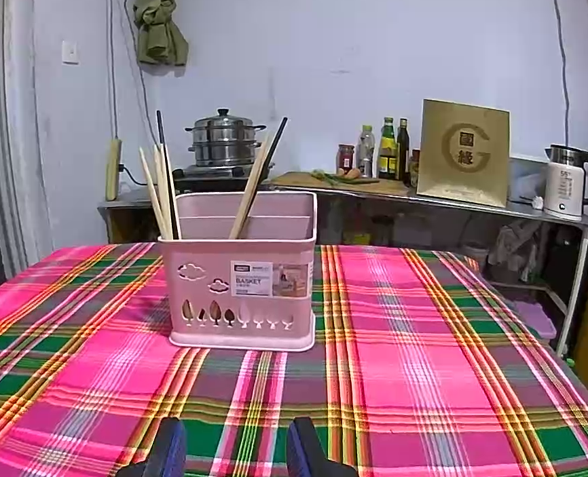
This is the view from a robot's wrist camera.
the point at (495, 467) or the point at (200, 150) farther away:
The point at (200, 150).
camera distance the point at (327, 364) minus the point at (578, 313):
-0.93 m.
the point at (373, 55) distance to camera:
1.61 m.
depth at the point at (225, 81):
1.74 m.
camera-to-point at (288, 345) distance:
0.39 m.
